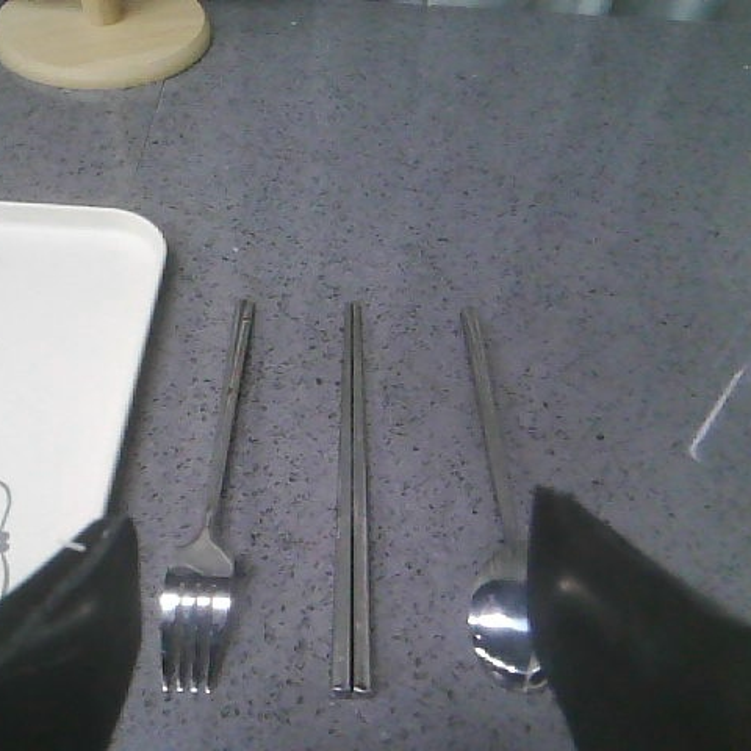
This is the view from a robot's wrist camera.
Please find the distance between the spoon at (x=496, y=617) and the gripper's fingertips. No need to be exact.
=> roughly 19 cm
